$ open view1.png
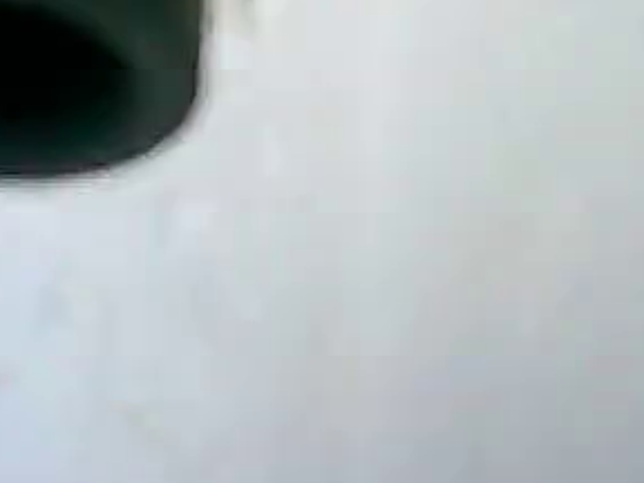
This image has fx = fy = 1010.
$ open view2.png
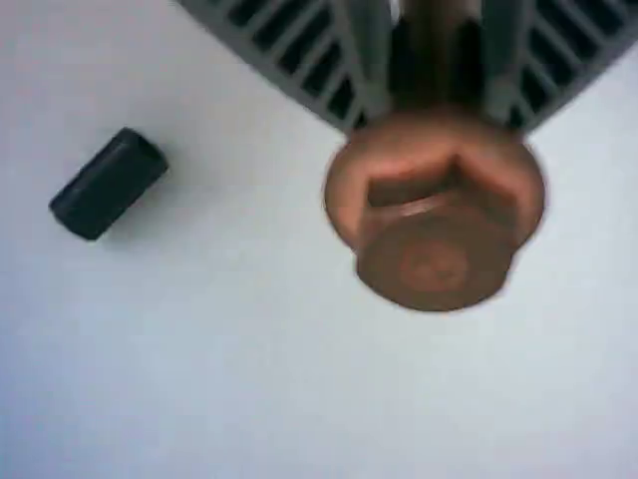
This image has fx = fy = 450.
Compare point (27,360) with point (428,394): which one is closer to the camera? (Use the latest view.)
Point (27,360).
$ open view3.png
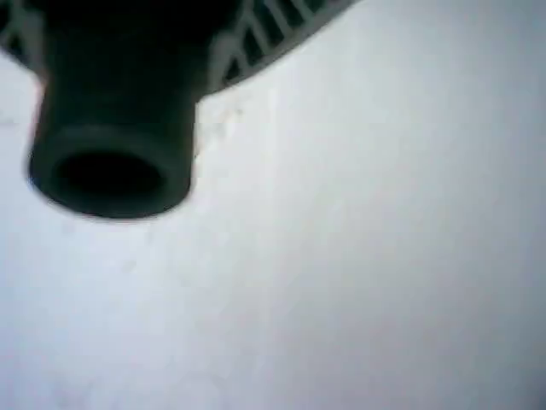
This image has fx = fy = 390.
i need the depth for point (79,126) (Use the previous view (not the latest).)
9.8 in.
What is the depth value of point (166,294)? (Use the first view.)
9.6 in.
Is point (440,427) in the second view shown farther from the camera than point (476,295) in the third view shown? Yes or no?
Yes.
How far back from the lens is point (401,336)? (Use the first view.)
9.7 in.
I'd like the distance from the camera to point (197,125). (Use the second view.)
10.2 in.
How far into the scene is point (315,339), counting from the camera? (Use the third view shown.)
9.8 in.
